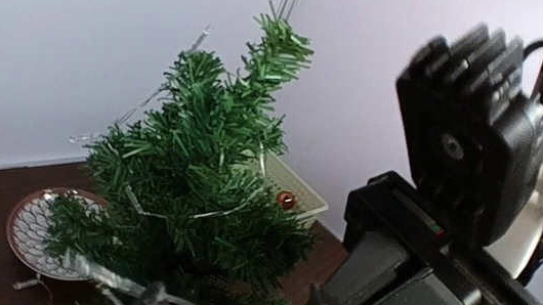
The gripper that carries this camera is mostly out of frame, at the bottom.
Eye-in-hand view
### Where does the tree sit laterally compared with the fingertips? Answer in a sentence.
The side offset from the fingertips to the tree works out to 0.032 metres to the left.

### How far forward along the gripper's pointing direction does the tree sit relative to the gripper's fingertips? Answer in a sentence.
Along where the gripper points, the separation between its tips and the tree is 0.120 metres.

